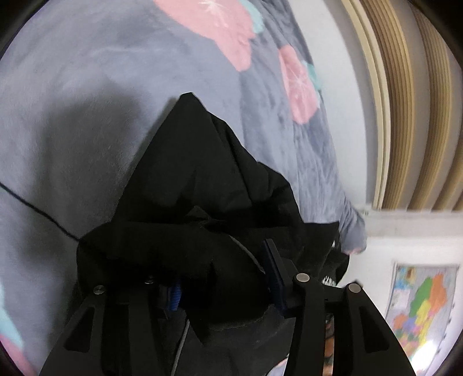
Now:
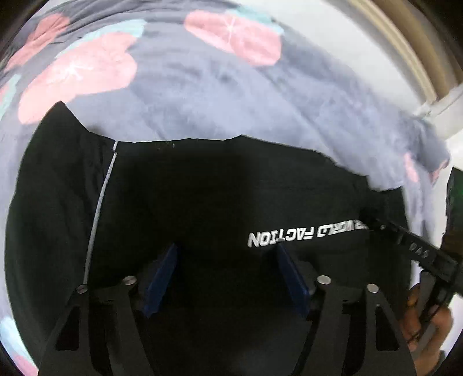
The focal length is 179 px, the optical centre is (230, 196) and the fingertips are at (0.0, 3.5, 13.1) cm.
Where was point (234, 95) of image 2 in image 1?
[280, 134]
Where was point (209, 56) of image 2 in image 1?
[280, 95]
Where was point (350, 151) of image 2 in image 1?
[306, 206]
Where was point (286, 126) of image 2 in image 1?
[291, 174]
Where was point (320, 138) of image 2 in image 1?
[298, 189]
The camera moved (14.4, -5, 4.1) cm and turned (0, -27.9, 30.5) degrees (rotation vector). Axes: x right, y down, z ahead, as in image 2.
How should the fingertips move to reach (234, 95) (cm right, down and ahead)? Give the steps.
Match in image 1: (280, 134)
Lens distortion: noticeable, but triangulation still works here
Without the rotation = (280, 134) rotated by (0, 27.9, -30.5) degrees = (338, 72)
Shift in x = 338 - 234 = 104 px
Pixels from centre = 338 - 230 = 108 px
Depth = (focal length × move right - pixels from centre × move ahead) / shift = (179 × 14.4 - 108 × 4.1) / 104 = (2577.6 - 442.8) / 104 = 2134.8 / 104 = 20.5 cm
Right of the camera ≈ 0.6 cm
Down from the camera ≈ -13.1 cm
From the fingertips = (right, down, depth) - fingertips = (0.6, -13.1, 20.5) - (0.0, 3.5, 13.1) = (0.6, -16.6, 7.4) cm
Would the fingertips close on that exact spot? no
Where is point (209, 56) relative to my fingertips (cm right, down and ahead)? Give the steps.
Match in image 1: (280, 95)
Lens distortion: noticeable, but triangulation still works here
Without the rotation = (280, 95) rotated by (0, 27.9, -30.5) degrees = (312, 35)
Shift in x = 312 - 209 = 103 px
Pixels from centre = 312 - 230 = 82 px
Depth = (focal length × move right - pixels from centre × move ahead) / shift = (179 × 14.4 - 82 × 4.1) / 103 = (2577.6 - 336.2) / 103 = 2241.4 / 103 = 21.8 cm
Right of the camera ≈ -3.2 cm
Down from the camera ≈ -22.2 cm
From the fingertips = (right, down, depth) - fingertips = (-3.2, -22.2, 21.8) - (0.0, 3.5, 13.1) = (-3.2, -25.7, 8.7) cm
Would the fingertips close on that exact spot? no
